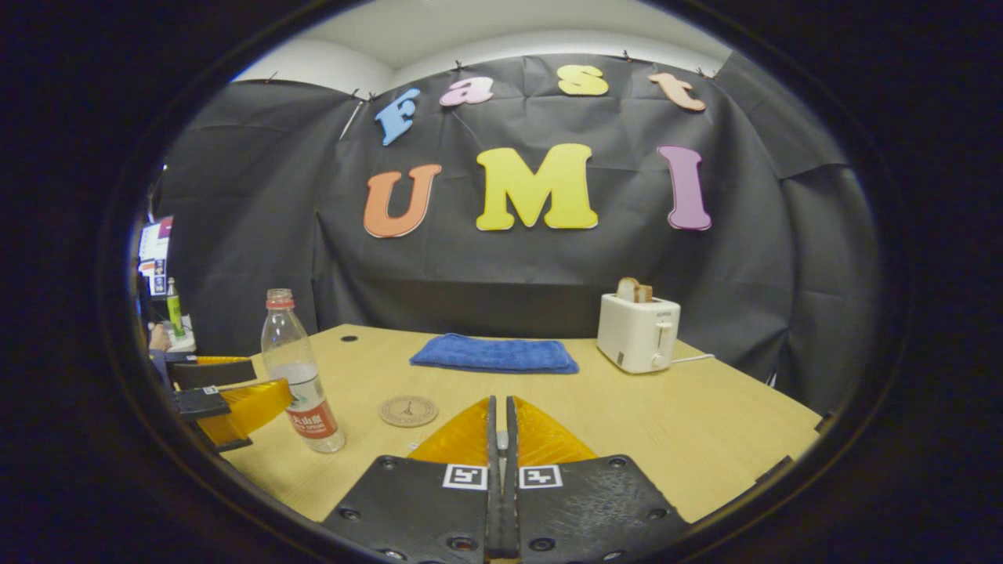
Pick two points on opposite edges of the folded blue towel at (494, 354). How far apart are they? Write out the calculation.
Actual size ≈ 35.2 cm
Endpoints: (420, 350), (574, 359)
Size in the image = sqrt((574 - 420)^2 + (359 - 350)^2) = 154 px
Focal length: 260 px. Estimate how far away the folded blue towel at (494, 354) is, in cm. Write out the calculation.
Depth = focal length * actual size / size in the image = 260 * 35.2 / 154 = 59.4 cm
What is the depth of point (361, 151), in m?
0.792
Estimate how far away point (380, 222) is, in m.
0.828
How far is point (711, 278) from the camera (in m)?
0.570
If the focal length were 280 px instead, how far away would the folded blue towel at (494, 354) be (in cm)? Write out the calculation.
Depth = focal length * actual size / size in the image = 280 * 35.2 / 154 = 64.0 cm
